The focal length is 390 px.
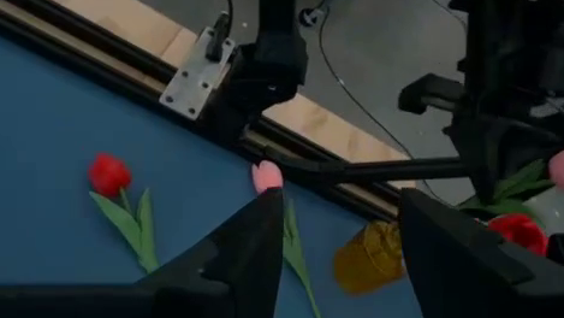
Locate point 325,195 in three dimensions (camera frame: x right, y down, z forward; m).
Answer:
(0.063, 0.052, 0.557)

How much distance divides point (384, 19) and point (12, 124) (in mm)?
3308

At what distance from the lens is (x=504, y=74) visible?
32.9 cm

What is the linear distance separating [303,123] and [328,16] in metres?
2.391

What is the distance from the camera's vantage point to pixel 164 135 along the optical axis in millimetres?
485

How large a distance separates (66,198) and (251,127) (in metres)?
0.247

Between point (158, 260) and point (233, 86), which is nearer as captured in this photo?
point (158, 260)

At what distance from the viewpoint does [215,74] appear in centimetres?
55.9

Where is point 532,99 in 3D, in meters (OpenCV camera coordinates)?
(0.225, -0.053, 0.331)

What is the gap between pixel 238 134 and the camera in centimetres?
50.7

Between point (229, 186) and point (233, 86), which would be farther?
point (229, 186)

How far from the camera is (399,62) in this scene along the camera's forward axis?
116.24 inches

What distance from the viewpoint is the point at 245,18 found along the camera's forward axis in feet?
7.288

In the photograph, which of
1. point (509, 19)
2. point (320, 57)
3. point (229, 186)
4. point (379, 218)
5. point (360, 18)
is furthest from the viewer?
point (360, 18)

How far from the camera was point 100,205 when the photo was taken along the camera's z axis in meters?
0.381

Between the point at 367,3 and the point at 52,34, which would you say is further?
the point at 367,3

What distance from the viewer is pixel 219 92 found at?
1.559 feet

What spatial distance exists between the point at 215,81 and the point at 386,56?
2615 mm

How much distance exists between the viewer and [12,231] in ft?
1.164

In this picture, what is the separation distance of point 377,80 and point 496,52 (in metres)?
2.374

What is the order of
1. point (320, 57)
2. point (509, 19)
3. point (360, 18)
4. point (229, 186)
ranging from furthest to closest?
point (360, 18) > point (320, 57) > point (229, 186) > point (509, 19)

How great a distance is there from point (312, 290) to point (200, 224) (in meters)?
0.153

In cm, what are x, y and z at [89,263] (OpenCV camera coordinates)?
(-17.4, 9.4, 37.0)
